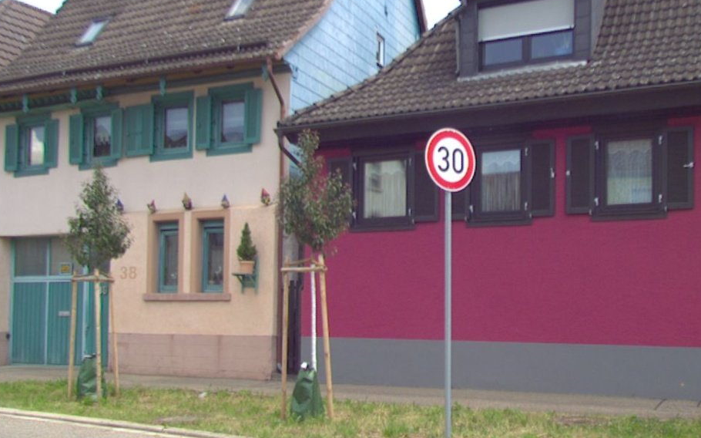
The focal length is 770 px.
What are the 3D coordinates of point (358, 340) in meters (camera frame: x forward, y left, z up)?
(13.38, -0.16, -2.08)

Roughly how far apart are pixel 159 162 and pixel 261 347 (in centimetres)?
457

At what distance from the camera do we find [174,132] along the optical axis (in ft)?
55.6

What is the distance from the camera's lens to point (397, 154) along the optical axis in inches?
529

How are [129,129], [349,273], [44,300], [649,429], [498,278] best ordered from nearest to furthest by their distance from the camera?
[649,429] → [498,278] → [349,273] → [129,129] → [44,300]

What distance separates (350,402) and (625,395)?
13.5 ft

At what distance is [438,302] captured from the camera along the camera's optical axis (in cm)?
1269

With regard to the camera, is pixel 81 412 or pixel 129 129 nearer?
pixel 81 412

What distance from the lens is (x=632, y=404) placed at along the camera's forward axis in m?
10.4

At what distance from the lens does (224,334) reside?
1483 centimetres

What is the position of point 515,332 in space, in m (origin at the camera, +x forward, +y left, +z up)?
(11.97, -2.64, -1.76)

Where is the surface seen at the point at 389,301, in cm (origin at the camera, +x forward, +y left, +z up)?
(1315, -68, -137)

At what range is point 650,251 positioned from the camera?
36.5ft

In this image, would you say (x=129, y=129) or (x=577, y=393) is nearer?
(x=577, y=393)

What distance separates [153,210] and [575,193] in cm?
866

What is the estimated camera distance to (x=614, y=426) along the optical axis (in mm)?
8367

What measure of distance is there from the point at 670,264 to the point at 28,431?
8.85 m

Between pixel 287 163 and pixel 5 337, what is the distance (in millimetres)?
8584

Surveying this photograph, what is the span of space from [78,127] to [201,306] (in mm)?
5215

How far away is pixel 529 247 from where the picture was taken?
39.5 feet

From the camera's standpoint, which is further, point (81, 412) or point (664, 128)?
point (664, 128)

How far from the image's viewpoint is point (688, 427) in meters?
8.27

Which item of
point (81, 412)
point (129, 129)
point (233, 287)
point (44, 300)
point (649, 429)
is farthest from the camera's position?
point (44, 300)
